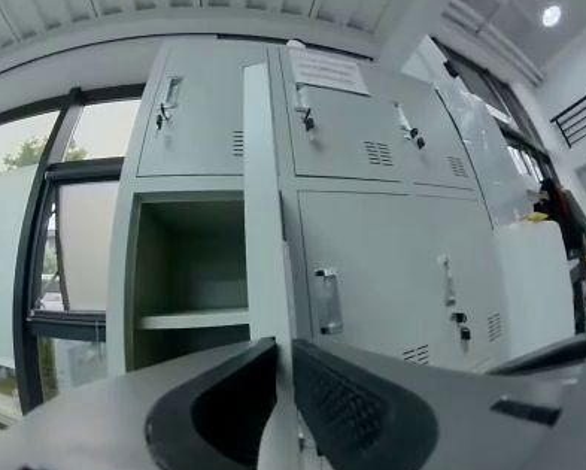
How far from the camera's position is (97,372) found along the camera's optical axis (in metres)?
0.876

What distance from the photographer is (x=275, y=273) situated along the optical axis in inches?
4.55

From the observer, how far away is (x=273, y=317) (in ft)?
0.368

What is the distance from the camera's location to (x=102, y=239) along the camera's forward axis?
3.336ft

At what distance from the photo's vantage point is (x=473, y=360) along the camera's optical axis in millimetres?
420

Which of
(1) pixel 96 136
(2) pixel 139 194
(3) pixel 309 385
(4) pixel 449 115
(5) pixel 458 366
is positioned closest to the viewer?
(3) pixel 309 385

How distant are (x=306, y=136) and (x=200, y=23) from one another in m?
1.333

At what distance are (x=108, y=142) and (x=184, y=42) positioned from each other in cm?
112.6

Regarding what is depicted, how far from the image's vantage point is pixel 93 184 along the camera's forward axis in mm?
1022

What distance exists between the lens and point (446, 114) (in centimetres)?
64.8

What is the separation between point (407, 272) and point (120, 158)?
4.625 feet

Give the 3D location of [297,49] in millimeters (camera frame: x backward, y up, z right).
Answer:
(-534, 533, 18)

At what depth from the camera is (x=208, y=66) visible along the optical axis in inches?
17.53

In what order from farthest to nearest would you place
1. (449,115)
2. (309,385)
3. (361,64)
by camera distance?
1. (449,115)
2. (361,64)
3. (309,385)

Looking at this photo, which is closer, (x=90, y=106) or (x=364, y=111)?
(x=364, y=111)

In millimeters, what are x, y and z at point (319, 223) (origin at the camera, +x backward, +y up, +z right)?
(-405, 21, 49)

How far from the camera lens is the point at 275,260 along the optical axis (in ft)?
0.383

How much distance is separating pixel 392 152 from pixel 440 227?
21.3 cm

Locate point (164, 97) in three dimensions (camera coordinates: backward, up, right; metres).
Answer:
(-0.395, 0.296, -0.275)

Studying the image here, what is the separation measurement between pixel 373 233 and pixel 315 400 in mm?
379

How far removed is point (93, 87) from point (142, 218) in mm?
1704

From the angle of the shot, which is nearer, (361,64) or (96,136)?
(361,64)

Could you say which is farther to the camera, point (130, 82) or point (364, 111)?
point (130, 82)
